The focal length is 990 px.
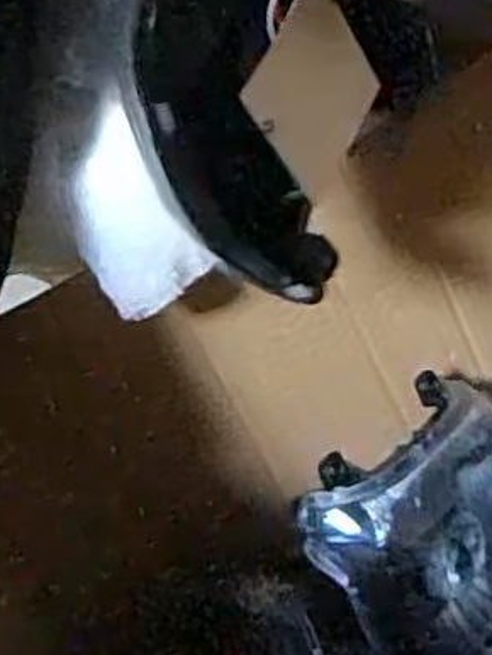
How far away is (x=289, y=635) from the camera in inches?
18.56

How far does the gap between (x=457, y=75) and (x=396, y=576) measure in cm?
24.6

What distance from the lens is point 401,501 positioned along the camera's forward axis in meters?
0.45

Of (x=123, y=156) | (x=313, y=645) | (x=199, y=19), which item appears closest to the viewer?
(x=199, y=19)

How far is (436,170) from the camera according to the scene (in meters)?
0.50

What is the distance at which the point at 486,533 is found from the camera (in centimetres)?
48.5

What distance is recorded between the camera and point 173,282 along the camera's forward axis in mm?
444

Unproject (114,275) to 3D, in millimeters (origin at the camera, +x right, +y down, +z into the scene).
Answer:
(-57, -23, 436)

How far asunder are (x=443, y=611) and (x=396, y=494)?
8.0 centimetres

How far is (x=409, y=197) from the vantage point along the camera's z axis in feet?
1.65

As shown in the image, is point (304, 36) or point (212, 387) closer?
point (304, 36)

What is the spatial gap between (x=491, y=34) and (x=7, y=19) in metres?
0.25

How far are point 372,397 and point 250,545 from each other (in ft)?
0.33

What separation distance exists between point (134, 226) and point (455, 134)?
0.576 ft

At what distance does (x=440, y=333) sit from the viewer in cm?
53.0

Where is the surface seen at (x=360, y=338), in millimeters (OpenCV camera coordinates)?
(60, 6, 516)

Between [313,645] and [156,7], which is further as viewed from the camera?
[313,645]

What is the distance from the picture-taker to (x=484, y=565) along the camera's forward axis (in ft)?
1.60

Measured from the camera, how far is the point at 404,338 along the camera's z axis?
0.52m

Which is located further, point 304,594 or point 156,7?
point 304,594

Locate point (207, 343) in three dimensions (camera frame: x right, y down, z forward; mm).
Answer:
(-19, 8, 494)

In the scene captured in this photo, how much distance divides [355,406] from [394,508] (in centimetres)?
8.5

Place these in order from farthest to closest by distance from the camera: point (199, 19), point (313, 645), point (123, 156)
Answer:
point (313, 645) → point (123, 156) → point (199, 19)
